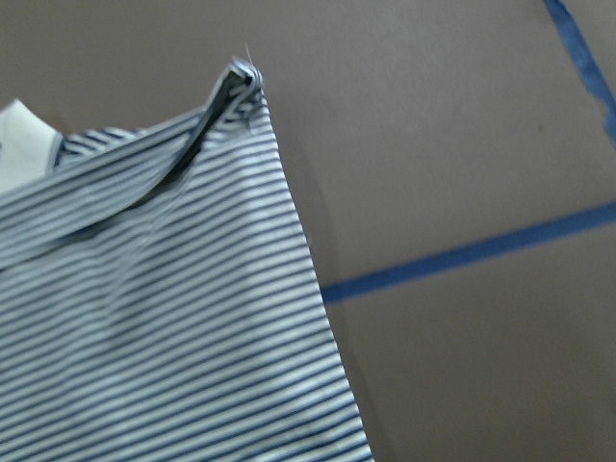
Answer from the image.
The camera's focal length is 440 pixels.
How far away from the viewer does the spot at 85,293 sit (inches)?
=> 9.7 in
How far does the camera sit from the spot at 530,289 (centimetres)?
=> 21.3 cm
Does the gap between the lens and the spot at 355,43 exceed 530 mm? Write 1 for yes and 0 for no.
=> 0
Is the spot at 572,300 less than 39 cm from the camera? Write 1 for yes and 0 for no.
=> 1
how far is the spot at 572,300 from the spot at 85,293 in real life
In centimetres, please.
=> 25.1 cm
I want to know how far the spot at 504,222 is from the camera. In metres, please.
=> 0.221 m
